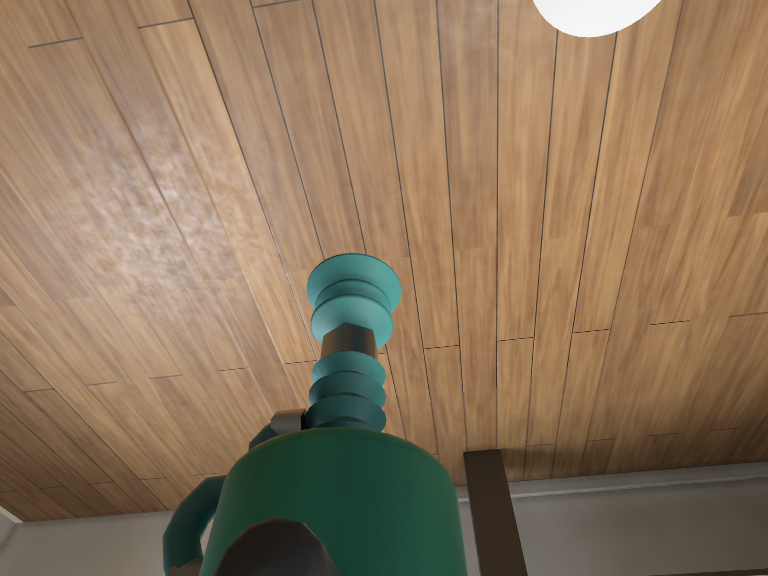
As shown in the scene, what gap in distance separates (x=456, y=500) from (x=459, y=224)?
1422mm

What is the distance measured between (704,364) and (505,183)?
1.226 meters

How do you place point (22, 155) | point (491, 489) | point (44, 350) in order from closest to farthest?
point (22, 155) < point (44, 350) < point (491, 489)

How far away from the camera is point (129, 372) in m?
1.895

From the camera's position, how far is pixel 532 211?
143.3 cm

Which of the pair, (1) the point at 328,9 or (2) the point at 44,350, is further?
(2) the point at 44,350

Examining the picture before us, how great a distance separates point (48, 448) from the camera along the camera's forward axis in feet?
7.355

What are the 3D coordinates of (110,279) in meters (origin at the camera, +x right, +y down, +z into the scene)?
(-0.923, -0.029, 1.591)

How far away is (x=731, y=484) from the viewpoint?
7.597ft

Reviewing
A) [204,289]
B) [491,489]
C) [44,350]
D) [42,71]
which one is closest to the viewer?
[42,71]

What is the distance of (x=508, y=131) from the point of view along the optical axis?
1274 millimetres

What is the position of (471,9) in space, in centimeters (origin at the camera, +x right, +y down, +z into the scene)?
(20.2, -64.4, 109.0)

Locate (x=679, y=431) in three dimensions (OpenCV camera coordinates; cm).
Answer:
(137.1, 66.6, 218.6)

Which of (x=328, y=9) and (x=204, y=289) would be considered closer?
(x=328, y=9)

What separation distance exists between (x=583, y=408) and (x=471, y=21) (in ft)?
5.399

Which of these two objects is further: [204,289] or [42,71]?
[204,289]

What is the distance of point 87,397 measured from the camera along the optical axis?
199.6 cm

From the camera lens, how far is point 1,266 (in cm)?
155.3

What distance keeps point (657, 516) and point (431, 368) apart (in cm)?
140.6

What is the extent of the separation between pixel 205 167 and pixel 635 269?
1398 millimetres

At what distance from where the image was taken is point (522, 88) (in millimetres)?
1203

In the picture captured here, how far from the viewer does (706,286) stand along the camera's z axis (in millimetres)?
1627

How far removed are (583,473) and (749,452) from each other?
0.786m
